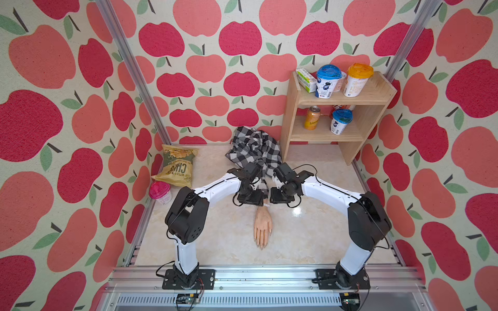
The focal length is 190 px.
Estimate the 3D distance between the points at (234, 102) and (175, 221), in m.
0.740
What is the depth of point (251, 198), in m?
0.812
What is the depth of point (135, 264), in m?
0.804
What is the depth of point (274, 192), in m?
0.814
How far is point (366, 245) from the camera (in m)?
0.485
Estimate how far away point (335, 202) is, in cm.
54.5
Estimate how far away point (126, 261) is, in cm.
85.0
